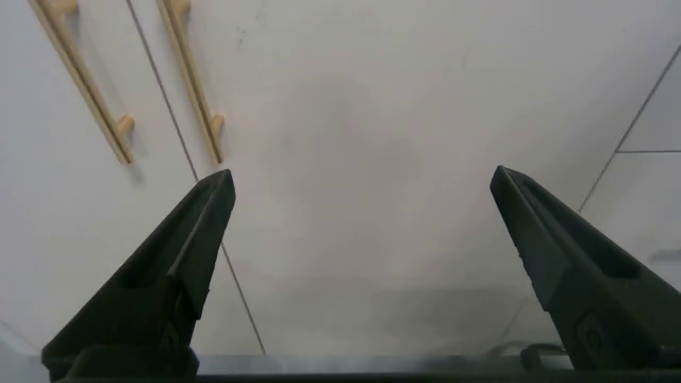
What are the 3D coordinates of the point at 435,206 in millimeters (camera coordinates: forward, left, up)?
(356, -99, -14)

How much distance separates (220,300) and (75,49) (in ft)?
1.177

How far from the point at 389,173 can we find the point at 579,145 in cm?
17.0

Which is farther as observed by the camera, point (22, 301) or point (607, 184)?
point (22, 301)

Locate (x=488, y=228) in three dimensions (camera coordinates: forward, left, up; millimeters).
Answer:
(379, -165, -39)

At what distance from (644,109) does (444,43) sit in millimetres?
186

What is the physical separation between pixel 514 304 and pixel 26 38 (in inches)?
24.04

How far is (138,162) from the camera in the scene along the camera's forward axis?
1.028 ft

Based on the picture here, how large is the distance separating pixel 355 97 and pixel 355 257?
0.696ft

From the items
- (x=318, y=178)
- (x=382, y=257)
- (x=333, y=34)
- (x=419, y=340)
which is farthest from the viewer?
(x=419, y=340)

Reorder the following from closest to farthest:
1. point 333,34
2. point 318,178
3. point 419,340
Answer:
1. point 333,34
2. point 318,178
3. point 419,340

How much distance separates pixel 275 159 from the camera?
0.311m

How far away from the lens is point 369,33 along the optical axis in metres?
0.237

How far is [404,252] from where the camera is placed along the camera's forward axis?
40.8 cm

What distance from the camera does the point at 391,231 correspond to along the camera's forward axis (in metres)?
0.382

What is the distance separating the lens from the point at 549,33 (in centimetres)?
23.8

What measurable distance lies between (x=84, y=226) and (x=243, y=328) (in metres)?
0.282

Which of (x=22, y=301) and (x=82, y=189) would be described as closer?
(x=82, y=189)

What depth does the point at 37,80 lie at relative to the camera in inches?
10.13

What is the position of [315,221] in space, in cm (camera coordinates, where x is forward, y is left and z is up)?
(37.0, 2.6, -3.1)

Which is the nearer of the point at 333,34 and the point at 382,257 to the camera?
the point at 333,34

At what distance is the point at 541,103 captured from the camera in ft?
0.902

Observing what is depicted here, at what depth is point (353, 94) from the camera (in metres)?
0.268
